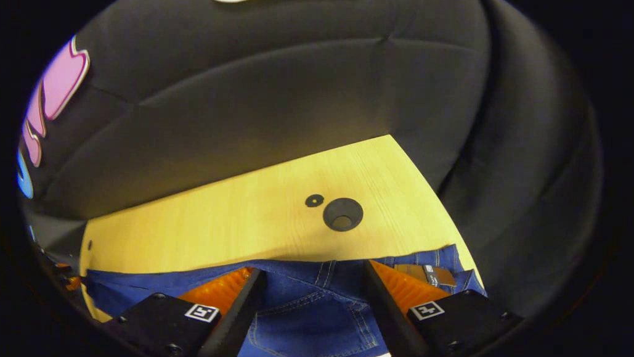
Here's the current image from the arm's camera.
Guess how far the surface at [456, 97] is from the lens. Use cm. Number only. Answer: 24.4
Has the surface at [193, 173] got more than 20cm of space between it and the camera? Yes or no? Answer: yes
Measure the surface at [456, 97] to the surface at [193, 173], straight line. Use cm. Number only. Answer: 46.5
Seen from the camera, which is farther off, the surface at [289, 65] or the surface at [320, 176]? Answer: surface at [320, 176]
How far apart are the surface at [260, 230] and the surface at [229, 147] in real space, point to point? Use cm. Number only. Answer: 13.5
